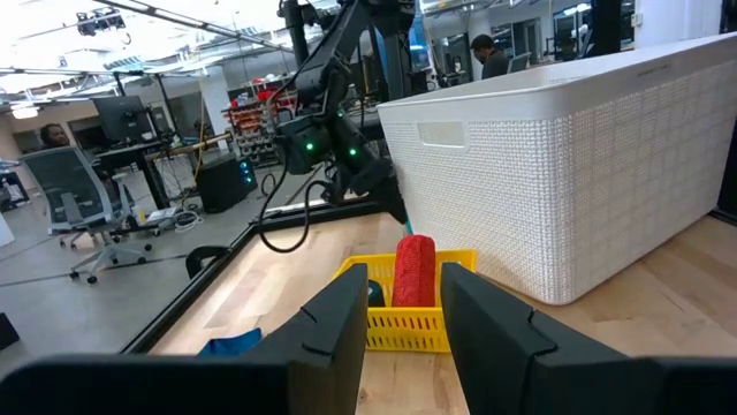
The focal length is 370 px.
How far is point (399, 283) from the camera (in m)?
0.371
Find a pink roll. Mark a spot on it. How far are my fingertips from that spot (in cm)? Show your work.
Where the fingertips would meet: pixel (406, 276), depth ≈ 11.0 cm
Pink roll: pixel (417, 271), depth ≈ 36.9 cm
Ahead = object depth - fingertip depth = 36.9 - 11.0 = 25.9 cm
Right of the fingertips ≈ 3.5 cm
Down from the fingertips ≈ 4.0 cm
Total distance = √(ahead² + right² + down²) = √(25.9² + 3.5² + 4.0²) = 26.4 cm
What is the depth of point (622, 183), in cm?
34.3
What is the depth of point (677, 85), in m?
0.340
